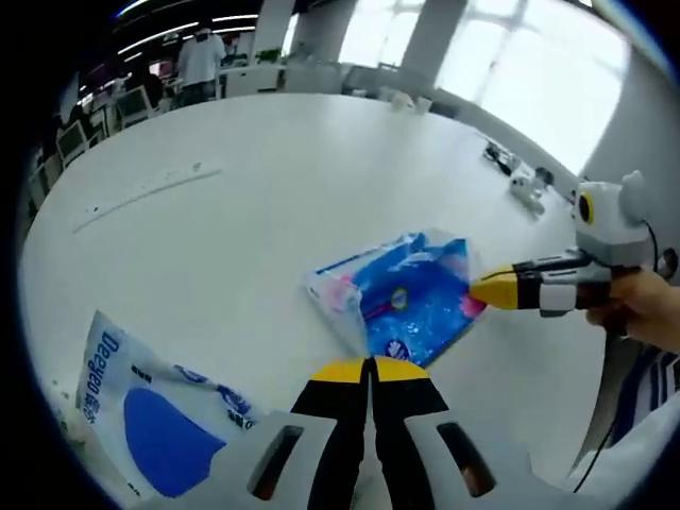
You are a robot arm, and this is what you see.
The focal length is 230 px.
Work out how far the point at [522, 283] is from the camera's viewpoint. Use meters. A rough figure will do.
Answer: 0.14
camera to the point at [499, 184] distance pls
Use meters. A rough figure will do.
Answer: 0.49
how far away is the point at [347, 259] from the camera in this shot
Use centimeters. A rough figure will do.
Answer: 19
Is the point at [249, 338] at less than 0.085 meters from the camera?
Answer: no
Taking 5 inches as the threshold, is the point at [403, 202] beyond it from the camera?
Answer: yes
